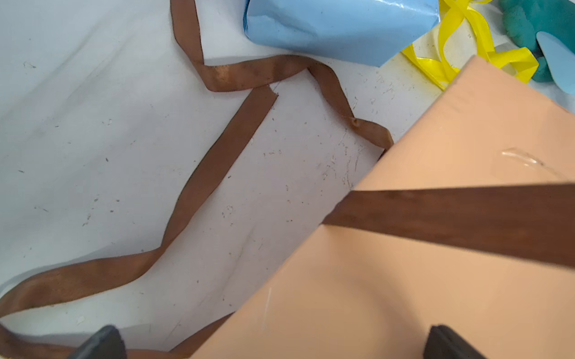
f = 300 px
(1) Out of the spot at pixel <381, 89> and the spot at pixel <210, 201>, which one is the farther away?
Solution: The spot at pixel <381, 89>
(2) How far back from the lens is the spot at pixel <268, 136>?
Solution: Around 24.8 centimetres
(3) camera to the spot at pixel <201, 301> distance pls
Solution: Around 21.3 centimetres
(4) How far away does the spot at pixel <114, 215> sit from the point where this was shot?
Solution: Around 20.5 centimetres
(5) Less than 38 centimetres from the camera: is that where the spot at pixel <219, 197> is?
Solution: Yep
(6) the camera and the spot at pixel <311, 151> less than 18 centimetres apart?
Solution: Nope
